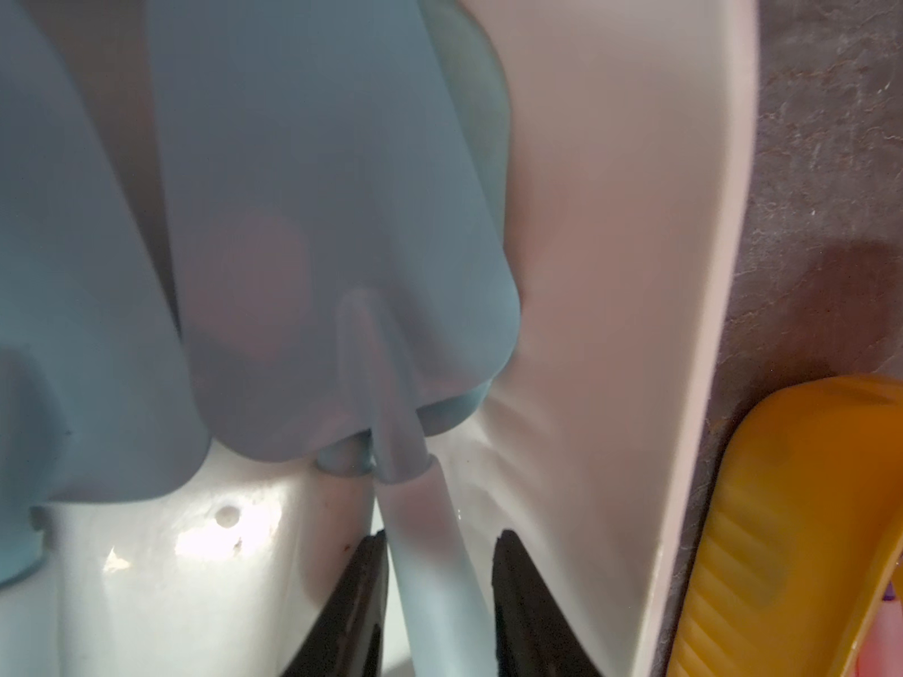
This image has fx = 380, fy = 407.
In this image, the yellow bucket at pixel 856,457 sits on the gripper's right.
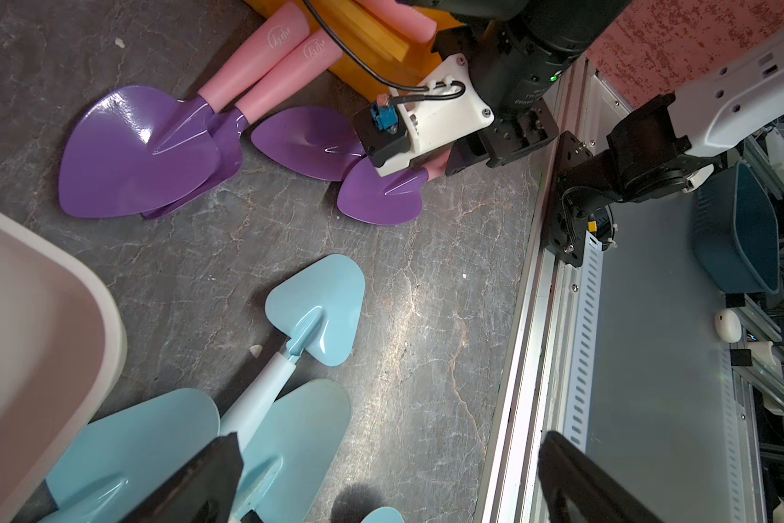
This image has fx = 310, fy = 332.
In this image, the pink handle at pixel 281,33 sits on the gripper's left.
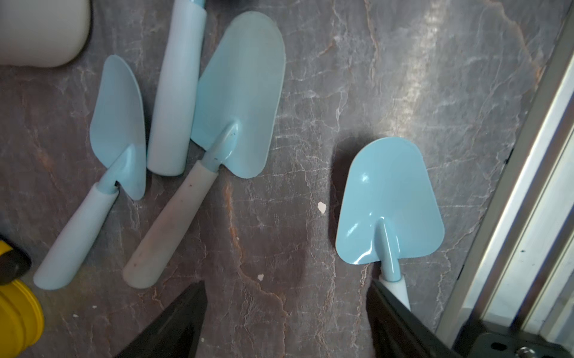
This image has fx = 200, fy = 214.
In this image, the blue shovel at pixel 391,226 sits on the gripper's right.
